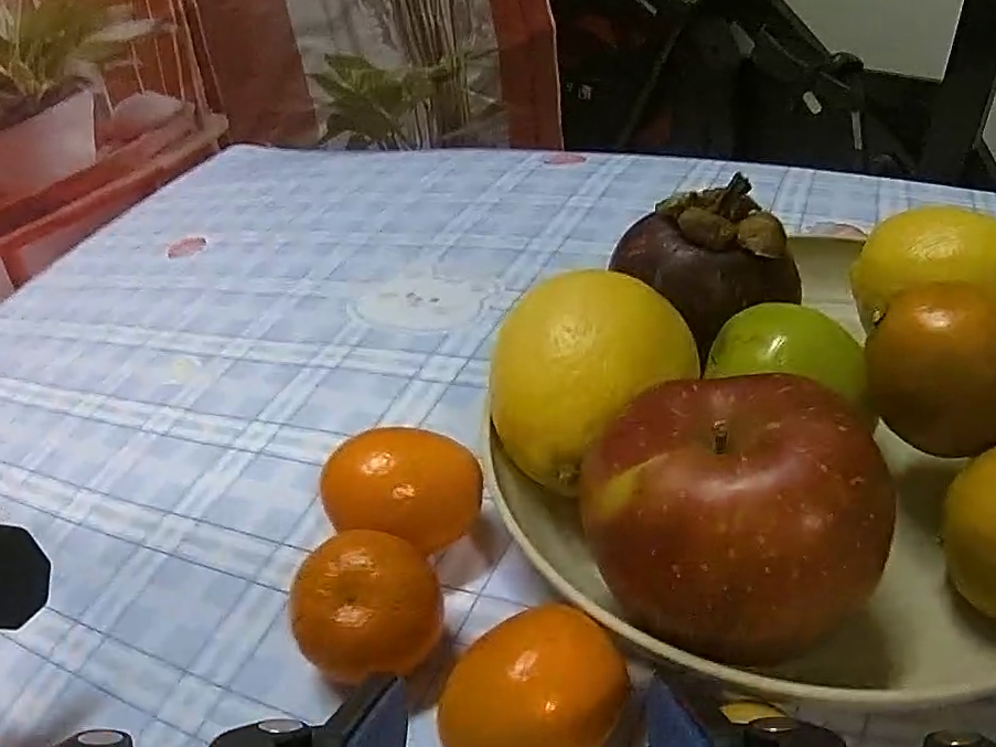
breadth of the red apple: 2.4 inches
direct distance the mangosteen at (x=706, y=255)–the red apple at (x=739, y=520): 4.3 inches
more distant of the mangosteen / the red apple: The mangosteen
